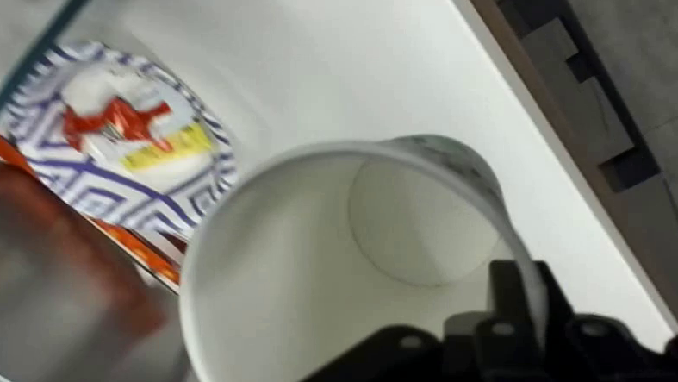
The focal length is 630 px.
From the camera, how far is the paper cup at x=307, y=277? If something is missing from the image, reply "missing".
0.211 m
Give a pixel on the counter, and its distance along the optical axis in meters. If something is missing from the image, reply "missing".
x=351, y=53, 0.407 m
